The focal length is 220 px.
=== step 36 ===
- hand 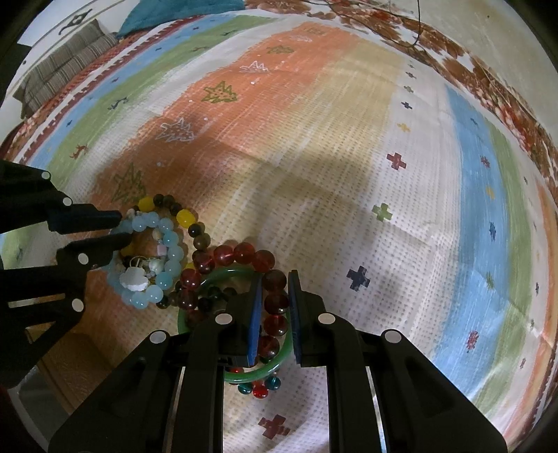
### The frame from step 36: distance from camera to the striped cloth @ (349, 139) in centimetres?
The striped cloth @ (349, 139) sits about 17.1 cm away.

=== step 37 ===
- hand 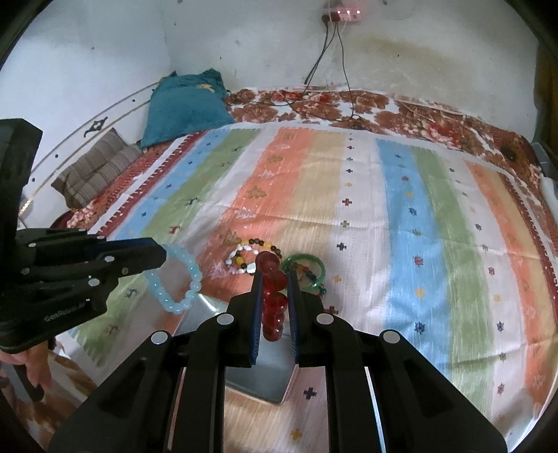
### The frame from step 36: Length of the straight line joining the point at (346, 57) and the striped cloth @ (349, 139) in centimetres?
Just about 19.1 cm.

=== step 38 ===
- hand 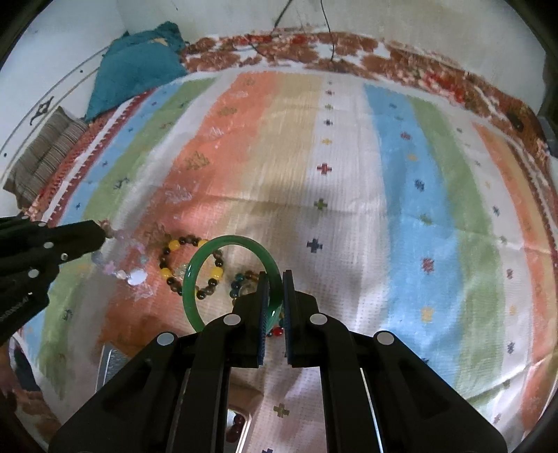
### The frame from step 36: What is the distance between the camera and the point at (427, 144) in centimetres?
Roughly 17.7 cm.

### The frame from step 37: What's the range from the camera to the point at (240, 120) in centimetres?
About 75.6 cm.

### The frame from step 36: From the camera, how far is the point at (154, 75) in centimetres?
Somewhere near 21.1 cm.

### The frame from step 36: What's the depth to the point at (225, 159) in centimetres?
Estimated at 15.8 cm.

